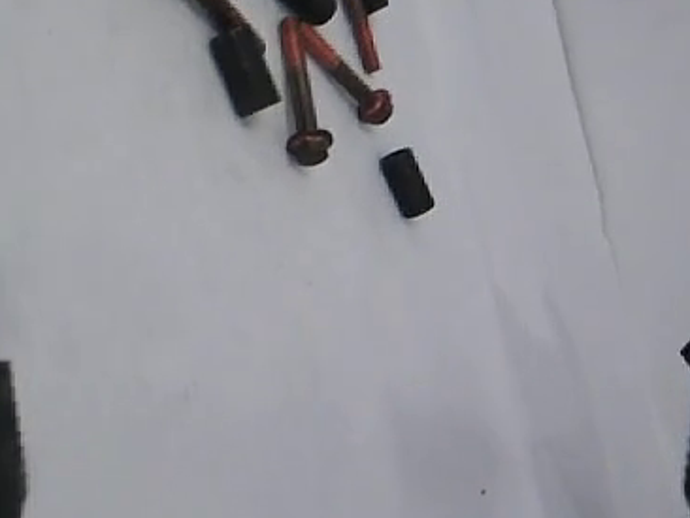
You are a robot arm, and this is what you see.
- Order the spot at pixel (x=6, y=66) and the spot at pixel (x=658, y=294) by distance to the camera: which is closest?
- the spot at pixel (x=6, y=66)
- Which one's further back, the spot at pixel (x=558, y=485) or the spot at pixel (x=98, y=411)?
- the spot at pixel (x=558, y=485)
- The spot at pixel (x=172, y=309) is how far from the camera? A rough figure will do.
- 295 millimetres
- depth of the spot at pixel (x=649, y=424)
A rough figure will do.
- 779 millimetres
